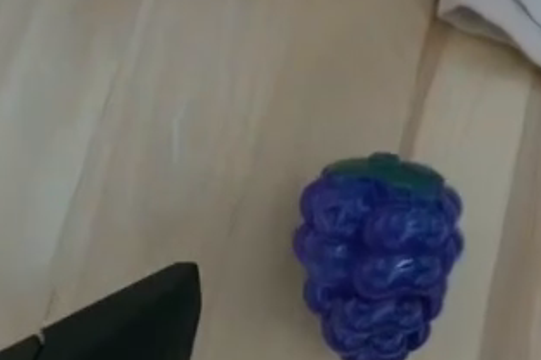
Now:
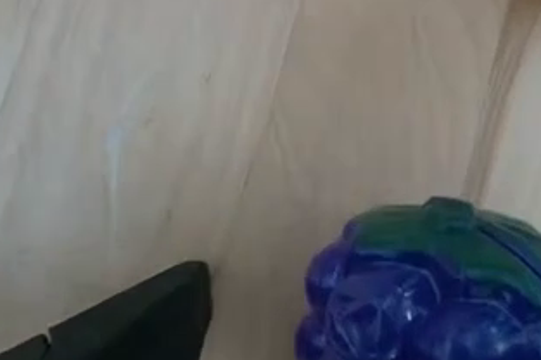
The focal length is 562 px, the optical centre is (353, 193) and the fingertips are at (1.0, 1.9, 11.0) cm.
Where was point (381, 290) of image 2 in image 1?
[345, 196]
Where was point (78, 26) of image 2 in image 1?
[152, 54]
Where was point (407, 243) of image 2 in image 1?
[359, 173]
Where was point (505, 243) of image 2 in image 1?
[416, 172]
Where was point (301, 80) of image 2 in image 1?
[290, 87]
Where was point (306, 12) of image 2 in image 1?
[293, 46]
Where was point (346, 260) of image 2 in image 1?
[325, 185]
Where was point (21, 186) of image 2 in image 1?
[118, 152]
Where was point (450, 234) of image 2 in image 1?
[384, 168]
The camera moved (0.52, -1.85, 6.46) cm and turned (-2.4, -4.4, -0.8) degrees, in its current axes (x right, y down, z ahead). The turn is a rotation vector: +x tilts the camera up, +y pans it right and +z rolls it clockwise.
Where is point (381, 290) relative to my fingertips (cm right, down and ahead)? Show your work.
Match in image 1: (345, 196)
Lens distortion: small
With the camera's turn undone = (345, 196) rotated by (2.4, 4.4, 0.8) degrees = (388, 173)
Parallax in y = 173 - 290 = -117 px
Pixels from centre = 173 - 193 = -20 px
Depth = (focal length × move down - pixels from centre × move ahead) / parallax = (562 × (-1.85) - (-20) × 6.46) / (-117) = (-1039.7 - (-129.2)) / (-117) = -910.5 / (-117) = 7.8 cm
Right of the camera = (x - centre x) × depth / focal length = (381 - 353) × 7.8 / 562 = 0.4 cm
Down from the camera = (y - centre y) × depth / focal length = (290 - 193) × 7.8 / 562 = 1.3 cm
Offset = (right, down, depth) - fingertips = (0.4, 1.3, 7.8) - (1.0, 1.9, 11.0) = (-0.6, -0.6, -3.2) cm
Would the fingertips close on that exact spot? maybe
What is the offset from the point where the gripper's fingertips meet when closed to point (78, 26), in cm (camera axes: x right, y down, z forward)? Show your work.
Match in image 1: (152, 54)
Lens distortion: small
With the camera's turn undone = (152, 54) rotated by (2.4, 4.4, 0.8) degrees = (200, 30)
Parallax in x = 200 - 78 = 122 px
Pixels from centre = 200 - 353 = -153 px
Depth = (focal length × move right - pixels from centre × move ahead) / parallax = (562 × 0.52 - (-153) × 6.46) / 122 = (292.24 - (-988.38)) / 122 = 1280.62 / 122 = 10.5 cm
Right of the camera = (x - centre x) × depth / focal length = (78 - 353) × 10.5 / 562 = -5.1 cm
Down from the camera = (y - centre y) × depth / focal length = (26 - 193) × 10.5 / 562 = -3.1 cm
Offset = (right, down, depth) - fingertips = (-5.1, -3.1, 10.5) - (1.0, 1.9, 11.0) = (-6.1, -5.0, -0.5) cm
Would the fingertips close on that exact spot? no
